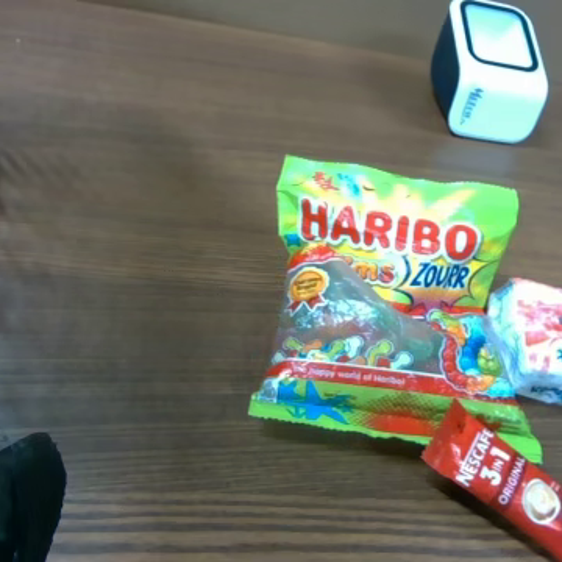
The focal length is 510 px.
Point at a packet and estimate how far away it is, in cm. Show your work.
Pixel: (469, 453)
Edges: (501, 513), (535, 467)
Size in the image = √((535 − 501)² + (513 − 467)²) = 57 px
Physical size ≈ 2.6 cm
Depth = focal length × physical size / size in the image = 510 × 2.6 / 57 = 23.3 cm
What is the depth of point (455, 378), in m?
0.24
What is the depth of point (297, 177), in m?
0.31
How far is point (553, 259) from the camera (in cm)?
38.2
